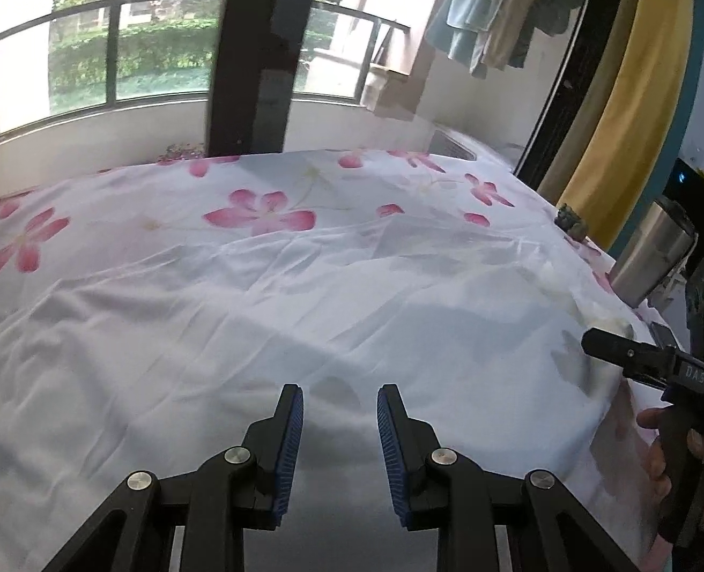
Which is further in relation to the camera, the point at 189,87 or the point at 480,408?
the point at 189,87

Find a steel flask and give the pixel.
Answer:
[655, 257]

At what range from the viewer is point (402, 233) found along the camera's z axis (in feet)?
1.056

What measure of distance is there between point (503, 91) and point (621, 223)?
5.530 feet

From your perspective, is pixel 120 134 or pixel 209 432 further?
pixel 120 134

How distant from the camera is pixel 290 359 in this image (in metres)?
0.152

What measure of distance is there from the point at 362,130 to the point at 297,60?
1652 mm

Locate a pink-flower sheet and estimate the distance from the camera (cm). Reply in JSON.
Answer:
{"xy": [258, 214], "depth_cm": 29.4}

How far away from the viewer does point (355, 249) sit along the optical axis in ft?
0.926

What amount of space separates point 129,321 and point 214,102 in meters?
0.329

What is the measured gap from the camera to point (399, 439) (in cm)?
8.5

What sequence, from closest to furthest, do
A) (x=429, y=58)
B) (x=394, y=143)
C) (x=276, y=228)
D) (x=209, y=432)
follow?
(x=209, y=432) < (x=276, y=228) < (x=429, y=58) < (x=394, y=143)

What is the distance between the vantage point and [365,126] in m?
1.896

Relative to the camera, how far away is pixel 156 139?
134.0 cm

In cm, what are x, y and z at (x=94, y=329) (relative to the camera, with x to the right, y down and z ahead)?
(-16.0, 2.5, 15.9)

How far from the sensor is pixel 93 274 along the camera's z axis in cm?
19.0

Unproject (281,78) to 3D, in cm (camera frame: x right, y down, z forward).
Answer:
(-9.6, -29.5, 39.5)

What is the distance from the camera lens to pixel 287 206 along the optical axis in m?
0.314

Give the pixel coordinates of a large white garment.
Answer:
(290, 332)

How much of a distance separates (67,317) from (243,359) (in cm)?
13.7
